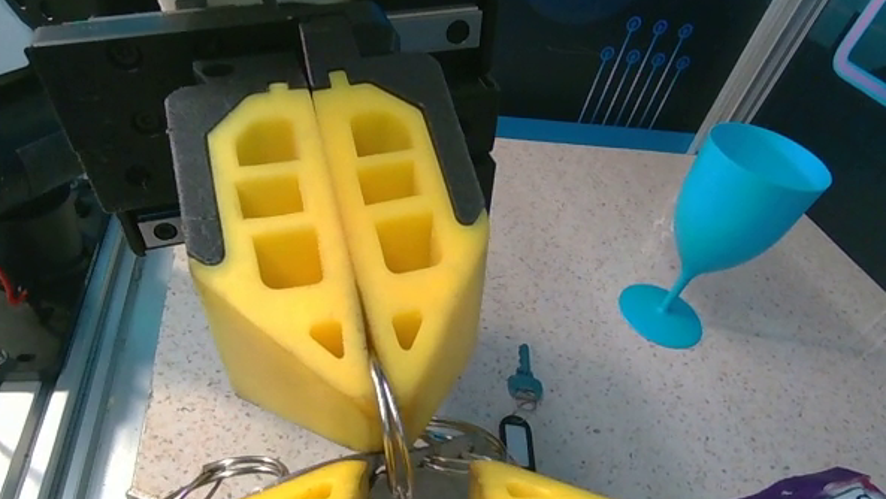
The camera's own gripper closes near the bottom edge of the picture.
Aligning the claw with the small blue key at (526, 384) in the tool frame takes 3.2 inches to the right and 7.4 inches down.
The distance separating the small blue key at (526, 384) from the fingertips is 13.5 inches.
